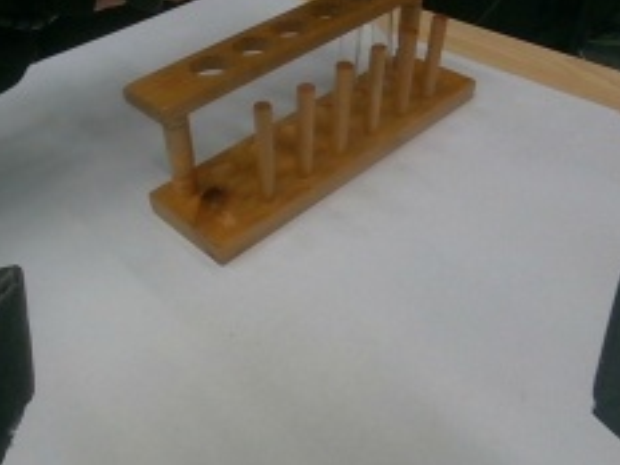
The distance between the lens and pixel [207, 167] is 35.6 centimeters.
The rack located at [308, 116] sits 31.9 centimeters from the camera.
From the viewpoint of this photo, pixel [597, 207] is 34.9 centimeters away.
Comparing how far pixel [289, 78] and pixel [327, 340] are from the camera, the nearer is pixel [327, 340].
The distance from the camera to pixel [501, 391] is 25.8 centimeters.
